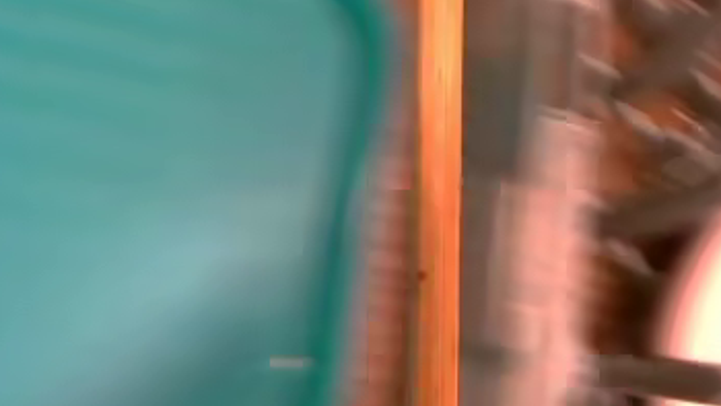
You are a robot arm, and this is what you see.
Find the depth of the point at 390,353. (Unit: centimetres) 23.1 cm
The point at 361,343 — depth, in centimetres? 23.1 cm
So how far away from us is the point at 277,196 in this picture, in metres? 0.236 m
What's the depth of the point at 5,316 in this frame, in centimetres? 21.7 cm
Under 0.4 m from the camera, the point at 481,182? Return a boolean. True
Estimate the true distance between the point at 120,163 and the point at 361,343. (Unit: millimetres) 100 mm
